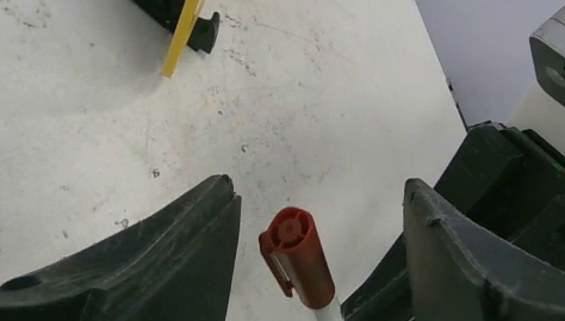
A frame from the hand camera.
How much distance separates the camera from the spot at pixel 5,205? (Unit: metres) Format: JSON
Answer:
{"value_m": 0.258}
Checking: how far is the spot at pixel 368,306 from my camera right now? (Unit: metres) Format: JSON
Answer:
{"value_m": 0.208}
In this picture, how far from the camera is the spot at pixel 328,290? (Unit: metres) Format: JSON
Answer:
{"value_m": 0.148}
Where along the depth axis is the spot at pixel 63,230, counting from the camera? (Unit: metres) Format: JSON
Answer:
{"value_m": 0.276}
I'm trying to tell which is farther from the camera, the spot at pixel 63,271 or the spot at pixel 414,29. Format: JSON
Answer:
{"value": "spot at pixel 414,29"}
